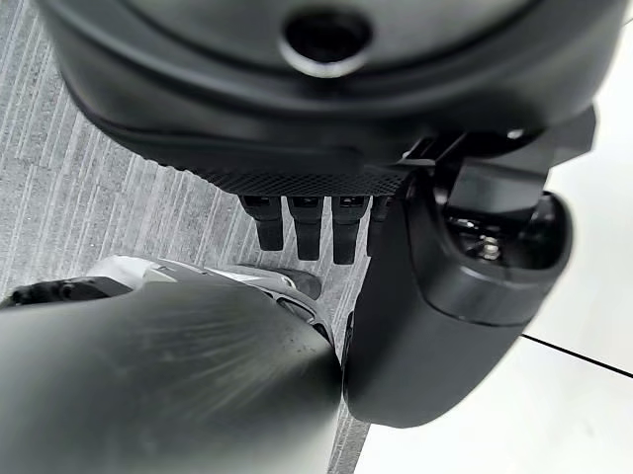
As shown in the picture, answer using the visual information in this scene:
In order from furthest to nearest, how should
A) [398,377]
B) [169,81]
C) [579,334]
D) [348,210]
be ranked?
[579,334]
[348,210]
[398,377]
[169,81]

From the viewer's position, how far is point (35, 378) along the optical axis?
1.57 inches

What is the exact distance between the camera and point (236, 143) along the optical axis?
60 mm

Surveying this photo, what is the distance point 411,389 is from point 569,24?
0.078 metres

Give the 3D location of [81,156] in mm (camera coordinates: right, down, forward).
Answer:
(-441, -167, 532)

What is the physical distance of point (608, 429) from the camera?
0.260 m

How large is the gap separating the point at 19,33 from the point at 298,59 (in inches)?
31.32

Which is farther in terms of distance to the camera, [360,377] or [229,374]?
[360,377]

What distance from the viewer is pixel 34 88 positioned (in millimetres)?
515

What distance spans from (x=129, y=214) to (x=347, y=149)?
61.9 cm

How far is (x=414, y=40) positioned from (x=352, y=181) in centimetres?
4.8

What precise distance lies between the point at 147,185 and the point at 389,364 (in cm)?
60.9

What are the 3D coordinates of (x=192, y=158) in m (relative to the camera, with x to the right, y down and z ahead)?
(-0.031, -0.021, 0.068)

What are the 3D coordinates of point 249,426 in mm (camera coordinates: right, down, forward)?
(-16, 35, 60)

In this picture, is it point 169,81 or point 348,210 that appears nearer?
point 169,81

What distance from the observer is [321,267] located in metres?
0.617

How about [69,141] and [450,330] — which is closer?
[450,330]

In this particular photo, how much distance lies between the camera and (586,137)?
59 mm

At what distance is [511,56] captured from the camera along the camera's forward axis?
0.045 meters

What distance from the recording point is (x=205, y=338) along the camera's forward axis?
0.066 metres

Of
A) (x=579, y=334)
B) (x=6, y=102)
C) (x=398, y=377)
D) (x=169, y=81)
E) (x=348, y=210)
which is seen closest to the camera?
(x=169, y=81)

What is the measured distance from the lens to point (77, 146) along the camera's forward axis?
53.0cm
